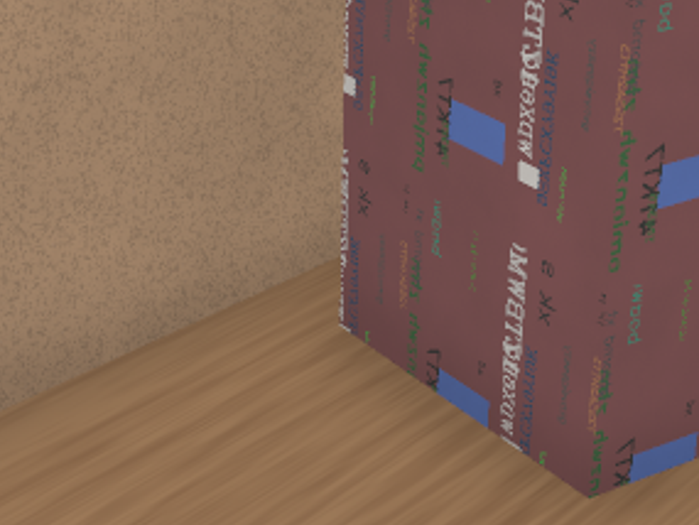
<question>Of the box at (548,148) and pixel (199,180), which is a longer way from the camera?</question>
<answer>pixel (199,180)</answer>
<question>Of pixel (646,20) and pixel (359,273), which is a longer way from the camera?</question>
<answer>pixel (359,273)</answer>
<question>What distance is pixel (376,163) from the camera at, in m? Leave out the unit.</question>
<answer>0.720</answer>
